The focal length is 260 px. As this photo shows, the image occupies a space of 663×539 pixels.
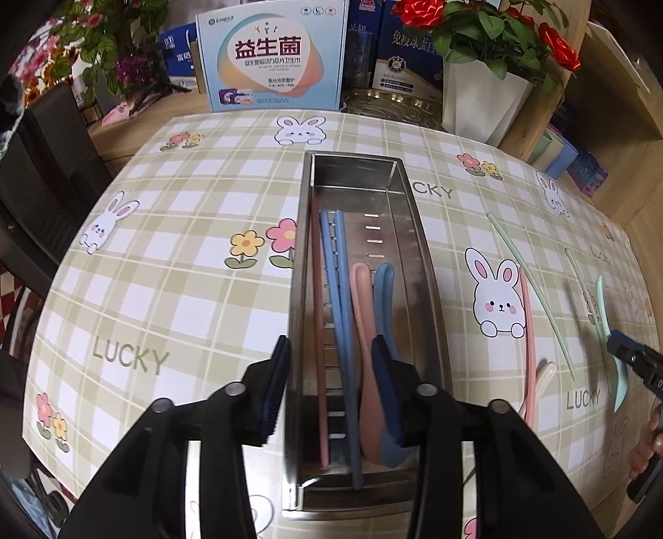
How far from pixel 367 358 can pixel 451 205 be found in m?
0.202

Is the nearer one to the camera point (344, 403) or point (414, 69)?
point (344, 403)

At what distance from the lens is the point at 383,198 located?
0.256m

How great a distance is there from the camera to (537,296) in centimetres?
21.0

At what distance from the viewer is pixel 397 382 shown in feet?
0.270

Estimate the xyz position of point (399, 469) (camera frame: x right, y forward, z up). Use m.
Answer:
(0.046, 0.130, -0.129)

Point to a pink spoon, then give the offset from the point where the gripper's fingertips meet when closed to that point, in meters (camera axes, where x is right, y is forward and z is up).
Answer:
[365,332], offset (0.025, 0.044, -0.005)

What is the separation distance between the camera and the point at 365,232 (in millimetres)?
231

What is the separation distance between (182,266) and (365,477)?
22.1 centimetres

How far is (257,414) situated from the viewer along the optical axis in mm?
65

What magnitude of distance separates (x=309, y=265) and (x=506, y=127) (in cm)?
44.5

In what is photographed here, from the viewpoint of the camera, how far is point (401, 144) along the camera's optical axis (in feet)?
1.055

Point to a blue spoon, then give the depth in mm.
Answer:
(388,299), 185 mm

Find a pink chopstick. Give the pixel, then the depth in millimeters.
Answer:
[317, 311], 183 millimeters

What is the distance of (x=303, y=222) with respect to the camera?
7.03 inches

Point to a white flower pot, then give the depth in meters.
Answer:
(481, 104), 0.294 meters

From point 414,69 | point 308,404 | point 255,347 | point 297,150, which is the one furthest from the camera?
point 414,69

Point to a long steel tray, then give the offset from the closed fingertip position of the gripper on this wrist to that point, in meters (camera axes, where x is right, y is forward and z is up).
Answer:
(431, 290), offset (0.068, 0.029, 0.025)

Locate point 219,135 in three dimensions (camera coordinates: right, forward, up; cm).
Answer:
(-16.3, 31.2, 20.8)

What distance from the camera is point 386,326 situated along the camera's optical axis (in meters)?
0.177

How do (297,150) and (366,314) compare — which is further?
(297,150)

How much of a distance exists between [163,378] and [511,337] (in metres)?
0.297
